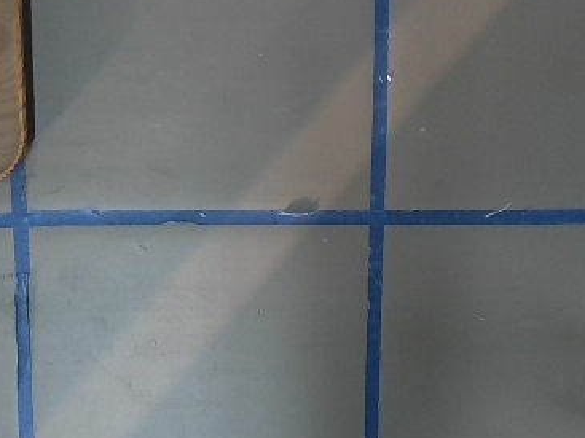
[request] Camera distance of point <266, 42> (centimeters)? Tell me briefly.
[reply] About 49.7 cm from the camera.
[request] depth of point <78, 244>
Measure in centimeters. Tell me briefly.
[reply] About 49.2 cm from the camera.
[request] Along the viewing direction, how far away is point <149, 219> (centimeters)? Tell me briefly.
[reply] Roughly 49.5 cm.
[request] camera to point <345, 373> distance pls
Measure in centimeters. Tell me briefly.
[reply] Estimated at 50.9 cm.
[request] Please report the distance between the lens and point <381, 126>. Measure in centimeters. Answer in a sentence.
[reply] Its depth is about 50.4 cm.
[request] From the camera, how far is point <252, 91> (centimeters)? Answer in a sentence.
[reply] The depth is 49.7 cm.
